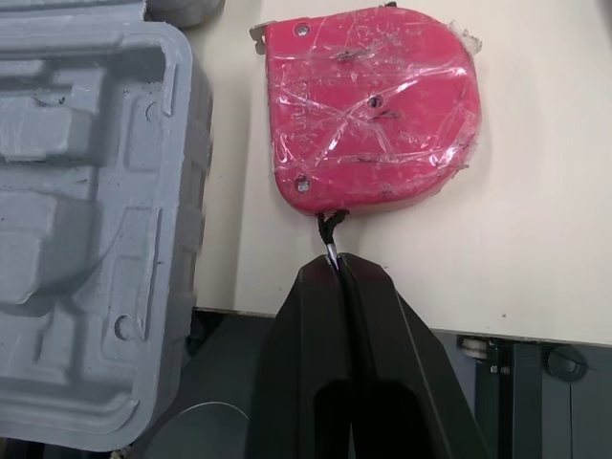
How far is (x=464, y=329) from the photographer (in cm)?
10.5

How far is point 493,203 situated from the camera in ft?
0.356

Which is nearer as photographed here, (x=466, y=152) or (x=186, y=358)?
(x=466, y=152)

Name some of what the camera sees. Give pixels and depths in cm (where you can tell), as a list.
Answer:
- thin black cord (329,225)
- red tape measure (368,110): 10.1 cm

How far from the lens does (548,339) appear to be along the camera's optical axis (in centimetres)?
10.2

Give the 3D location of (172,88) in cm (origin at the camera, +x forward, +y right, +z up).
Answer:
(10.3, -3.8, 4.1)

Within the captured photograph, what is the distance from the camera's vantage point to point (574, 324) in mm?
101

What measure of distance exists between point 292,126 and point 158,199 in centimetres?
4.1

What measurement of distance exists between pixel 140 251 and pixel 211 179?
3.2 centimetres

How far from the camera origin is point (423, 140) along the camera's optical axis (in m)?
0.098

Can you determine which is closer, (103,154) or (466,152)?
(466,152)

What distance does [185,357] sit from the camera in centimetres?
11.8

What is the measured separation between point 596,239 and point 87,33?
161 mm

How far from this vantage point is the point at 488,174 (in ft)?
0.361

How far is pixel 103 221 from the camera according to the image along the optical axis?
4.73 inches

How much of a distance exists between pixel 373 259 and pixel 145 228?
0.072 meters

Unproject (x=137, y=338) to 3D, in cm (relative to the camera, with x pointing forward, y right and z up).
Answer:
(9.6, -4.4, -2.7)
